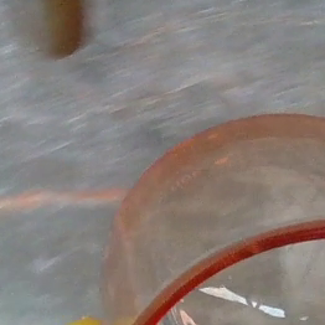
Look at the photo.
<question>distance camera point (x=200, y=200)</question>
<answer>Point (x=200, y=200) sits about 17.7 cm away.</answer>
<question>Please tell me the depth of point (x=203, y=76) as seen from the camera.</question>
<answer>I'd estimate 17.7 cm.</answer>
<question>Depth to point (x=10, y=23), please.</question>
<answer>About 17.7 cm.</answer>
<question>Say the depth of point (x=203, y=140).</question>
<answer>Point (x=203, y=140) sits about 17.8 cm away.</answer>
<question>Measure point (x=62, y=275) to point (x=203, y=140), straight line.</question>
<answer>That's roughly 7.3 cm.</answer>
<question>How far off is point (x=62, y=275) from whoever took this picture?</question>
<answer>18.0 cm or so.</answer>
<question>Measure point (x=37, y=66) to point (x=112, y=30), straight line.</question>
<answer>It's about 3.1 cm.</answer>
<question>Along the viewing direction, how far away is point (x=112, y=30)?</question>
<answer>17.7 cm.</answer>
